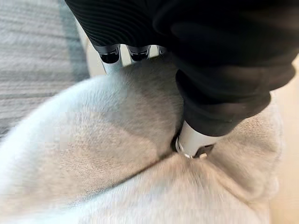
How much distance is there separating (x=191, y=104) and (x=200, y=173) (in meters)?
0.06

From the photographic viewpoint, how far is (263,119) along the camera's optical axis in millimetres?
85

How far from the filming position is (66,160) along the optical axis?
0.08 m

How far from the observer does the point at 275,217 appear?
9.8 centimetres

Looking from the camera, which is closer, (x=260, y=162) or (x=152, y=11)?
(x=152, y=11)

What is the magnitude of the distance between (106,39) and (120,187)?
8.9 cm

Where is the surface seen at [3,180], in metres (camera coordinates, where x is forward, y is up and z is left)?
(0.079, -0.033, 0.083)

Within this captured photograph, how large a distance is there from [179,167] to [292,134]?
0.10m

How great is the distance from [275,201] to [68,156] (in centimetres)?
14.0

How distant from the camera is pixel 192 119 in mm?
70

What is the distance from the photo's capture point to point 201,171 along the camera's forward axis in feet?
0.32

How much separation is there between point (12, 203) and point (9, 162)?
0.087ft

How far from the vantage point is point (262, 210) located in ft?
0.33

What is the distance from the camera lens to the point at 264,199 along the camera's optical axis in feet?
0.33

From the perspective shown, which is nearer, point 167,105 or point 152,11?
point 152,11

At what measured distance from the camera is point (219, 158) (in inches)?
3.89

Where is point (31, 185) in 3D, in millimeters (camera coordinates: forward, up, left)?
(85, -38, 71)

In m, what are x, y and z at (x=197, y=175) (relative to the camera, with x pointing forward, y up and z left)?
(0.096, -0.036, -0.030)

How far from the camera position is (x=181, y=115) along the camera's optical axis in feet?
0.27

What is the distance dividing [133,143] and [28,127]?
0.06 meters
